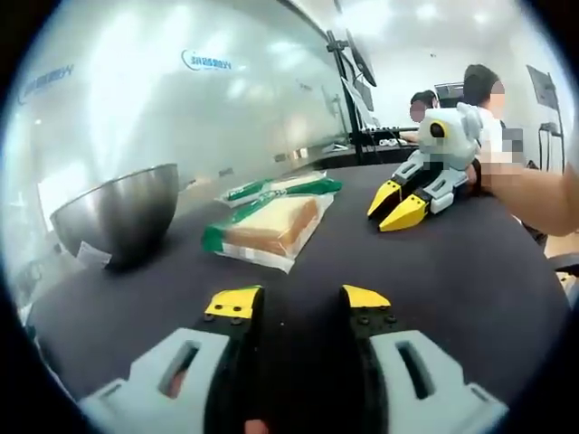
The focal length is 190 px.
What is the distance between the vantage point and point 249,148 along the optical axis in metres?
0.738

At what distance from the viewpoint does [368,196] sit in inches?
11.59

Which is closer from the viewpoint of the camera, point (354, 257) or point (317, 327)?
point (317, 327)

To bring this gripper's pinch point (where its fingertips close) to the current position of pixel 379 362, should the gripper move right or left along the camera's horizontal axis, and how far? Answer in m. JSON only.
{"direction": "right", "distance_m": 0.032}

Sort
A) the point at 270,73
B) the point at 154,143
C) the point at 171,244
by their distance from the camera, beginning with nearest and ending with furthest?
the point at 171,244 < the point at 154,143 < the point at 270,73

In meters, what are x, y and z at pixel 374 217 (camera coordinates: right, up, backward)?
(0.094, -0.007, -0.215)

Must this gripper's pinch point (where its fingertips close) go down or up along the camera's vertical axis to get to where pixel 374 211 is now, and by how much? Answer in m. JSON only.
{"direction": "up", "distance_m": 0.051}

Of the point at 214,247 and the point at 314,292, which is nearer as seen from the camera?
the point at 314,292

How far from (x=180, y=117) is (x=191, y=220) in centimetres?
33.9

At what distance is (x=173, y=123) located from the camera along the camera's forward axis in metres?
0.449

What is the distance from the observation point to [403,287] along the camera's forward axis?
108 millimetres

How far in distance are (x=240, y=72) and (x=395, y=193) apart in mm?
846

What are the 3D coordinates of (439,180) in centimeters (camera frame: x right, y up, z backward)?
(16.8, 3.7, -17.4)

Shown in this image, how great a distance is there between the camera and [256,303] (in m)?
0.094

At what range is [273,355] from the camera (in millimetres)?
83

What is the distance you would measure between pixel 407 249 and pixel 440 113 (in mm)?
169

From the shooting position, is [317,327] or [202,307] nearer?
[317,327]

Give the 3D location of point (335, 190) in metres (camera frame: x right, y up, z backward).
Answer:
(0.071, 0.038, -0.332)

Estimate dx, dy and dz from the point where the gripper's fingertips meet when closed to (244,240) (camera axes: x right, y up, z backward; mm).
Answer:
(-44, 25, -46)

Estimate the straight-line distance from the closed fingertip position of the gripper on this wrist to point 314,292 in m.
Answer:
0.019

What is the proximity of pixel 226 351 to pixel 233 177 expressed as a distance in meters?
0.674

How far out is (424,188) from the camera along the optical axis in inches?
7.03

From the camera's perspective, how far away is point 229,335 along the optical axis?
6.1cm

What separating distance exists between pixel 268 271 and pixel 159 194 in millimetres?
195

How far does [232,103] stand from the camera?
2.140 feet

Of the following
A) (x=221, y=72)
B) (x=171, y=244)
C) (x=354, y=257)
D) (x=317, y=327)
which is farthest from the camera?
(x=221, y=72)

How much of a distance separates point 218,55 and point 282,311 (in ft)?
2.956
